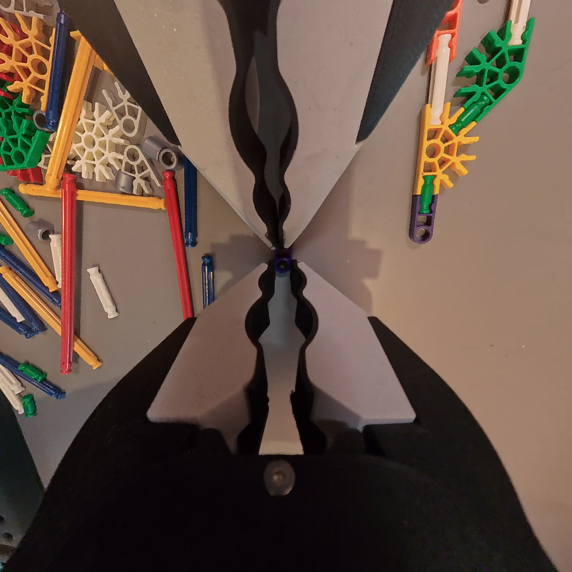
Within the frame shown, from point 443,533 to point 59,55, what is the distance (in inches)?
8.54

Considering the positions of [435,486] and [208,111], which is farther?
[208,111]

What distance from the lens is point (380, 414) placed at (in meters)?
0.064

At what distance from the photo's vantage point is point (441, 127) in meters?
0.123

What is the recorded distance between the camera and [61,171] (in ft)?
0.474

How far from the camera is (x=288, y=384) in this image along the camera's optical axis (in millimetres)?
177

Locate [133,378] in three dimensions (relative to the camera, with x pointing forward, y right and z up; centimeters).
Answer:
(7.1, -4.1, -2.5)

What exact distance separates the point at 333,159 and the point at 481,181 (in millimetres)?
91

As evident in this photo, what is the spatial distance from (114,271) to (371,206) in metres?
0.157

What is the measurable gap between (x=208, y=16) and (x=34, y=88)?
141mm

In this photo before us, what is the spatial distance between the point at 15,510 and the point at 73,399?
0.120m

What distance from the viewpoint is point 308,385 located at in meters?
0.071

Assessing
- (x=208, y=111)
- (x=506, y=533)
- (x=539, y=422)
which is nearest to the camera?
(x=506, y=533)

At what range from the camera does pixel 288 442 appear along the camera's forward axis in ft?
0.626

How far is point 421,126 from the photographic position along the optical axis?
5.00 inches

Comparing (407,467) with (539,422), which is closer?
(407,467)

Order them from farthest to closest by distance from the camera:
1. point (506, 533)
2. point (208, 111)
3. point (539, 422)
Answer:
point (539, 422) → point (208, 111) → point (506, 533)

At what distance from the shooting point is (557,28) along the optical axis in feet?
0.375

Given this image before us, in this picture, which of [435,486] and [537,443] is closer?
[435,486]

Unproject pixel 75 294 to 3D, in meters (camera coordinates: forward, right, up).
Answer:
(0.175, -0.138, -0.006)

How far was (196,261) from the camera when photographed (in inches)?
6.31

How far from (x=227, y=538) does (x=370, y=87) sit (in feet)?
0.332

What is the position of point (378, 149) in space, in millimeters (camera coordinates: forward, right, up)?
(134, 45, 66)
